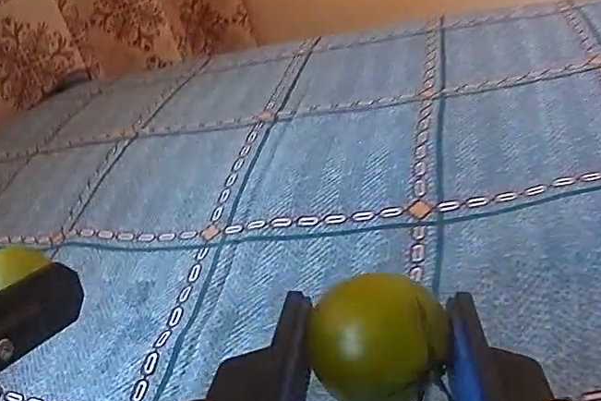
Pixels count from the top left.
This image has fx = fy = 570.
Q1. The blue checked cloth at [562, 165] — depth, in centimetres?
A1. I'd say 30.3 centimetres.

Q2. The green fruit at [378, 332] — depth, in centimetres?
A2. I'd say 10.7 centimetres.

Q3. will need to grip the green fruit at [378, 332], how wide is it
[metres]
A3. Somewhere near 0.027 metres.

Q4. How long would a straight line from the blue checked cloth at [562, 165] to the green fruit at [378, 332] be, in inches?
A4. My estimate is 8.8 inches.

